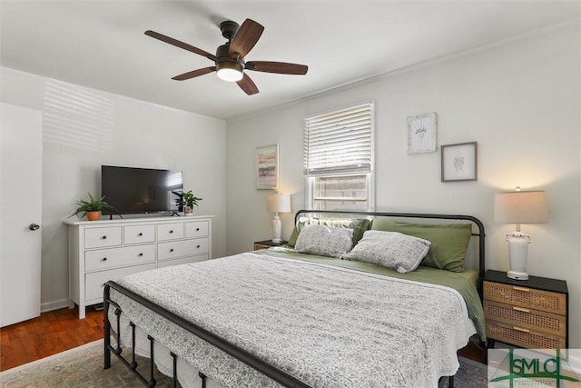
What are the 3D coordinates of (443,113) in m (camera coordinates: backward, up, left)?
(-2.83, 0.78, -1.47)

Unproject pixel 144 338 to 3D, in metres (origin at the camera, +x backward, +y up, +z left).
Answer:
(-1.71, -0.84, 0.85)

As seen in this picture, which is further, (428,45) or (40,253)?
(40,253)

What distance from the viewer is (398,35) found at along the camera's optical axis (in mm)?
2418

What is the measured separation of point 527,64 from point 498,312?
2.00m

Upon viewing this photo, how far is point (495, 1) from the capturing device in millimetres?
2002

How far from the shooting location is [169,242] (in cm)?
386

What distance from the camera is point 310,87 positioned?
3.58 metres

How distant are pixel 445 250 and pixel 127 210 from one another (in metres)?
3.59

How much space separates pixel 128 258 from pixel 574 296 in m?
4.25

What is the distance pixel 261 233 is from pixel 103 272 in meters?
2.09

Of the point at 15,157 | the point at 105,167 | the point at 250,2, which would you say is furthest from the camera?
the point at 105,167

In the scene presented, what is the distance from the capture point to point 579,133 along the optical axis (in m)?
2.20

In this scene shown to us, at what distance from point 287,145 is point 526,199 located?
9.23 feet

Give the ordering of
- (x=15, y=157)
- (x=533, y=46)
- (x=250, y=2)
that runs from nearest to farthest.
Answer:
(x=250, y=2) → (x=533, y=46) → (x=15, y=157)

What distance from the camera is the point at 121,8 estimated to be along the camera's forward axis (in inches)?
82.2

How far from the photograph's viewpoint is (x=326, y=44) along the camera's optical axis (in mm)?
2551

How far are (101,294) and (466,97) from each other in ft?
14.0

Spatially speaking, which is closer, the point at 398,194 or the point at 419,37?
the point at 419,37

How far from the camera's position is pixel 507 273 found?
2.38m

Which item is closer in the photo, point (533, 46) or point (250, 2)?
point (250, 2)

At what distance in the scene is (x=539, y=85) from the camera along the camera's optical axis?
7.74ft

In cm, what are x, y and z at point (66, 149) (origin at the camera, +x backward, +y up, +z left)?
(-346, 53, 264)
